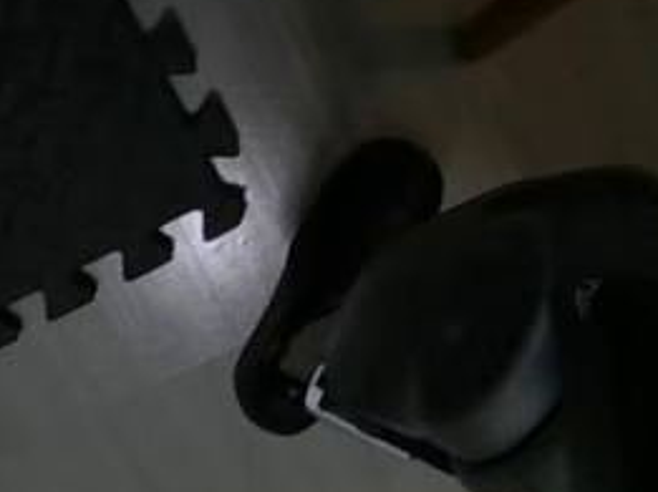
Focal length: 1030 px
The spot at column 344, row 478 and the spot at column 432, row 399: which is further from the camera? The spot at column 344, row 478
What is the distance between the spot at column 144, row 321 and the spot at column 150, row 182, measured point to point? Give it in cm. 8.6 cm
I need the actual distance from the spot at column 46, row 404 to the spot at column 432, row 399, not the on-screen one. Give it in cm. 40.0 cm
